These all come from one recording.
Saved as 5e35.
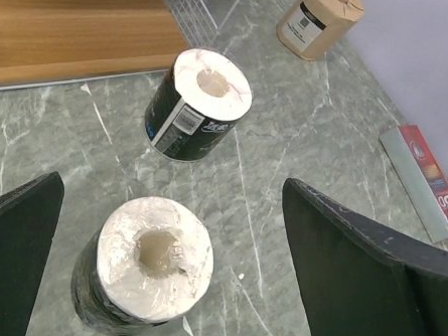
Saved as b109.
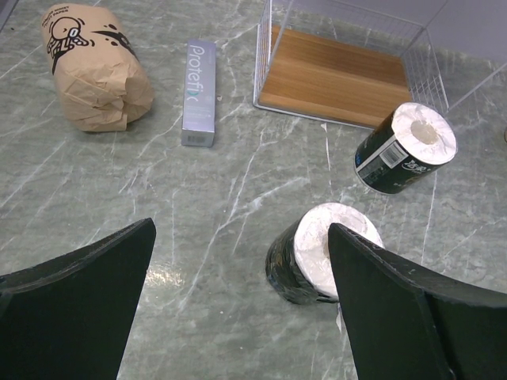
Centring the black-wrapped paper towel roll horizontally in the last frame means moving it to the left.
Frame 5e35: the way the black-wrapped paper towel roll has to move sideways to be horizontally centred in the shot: right.
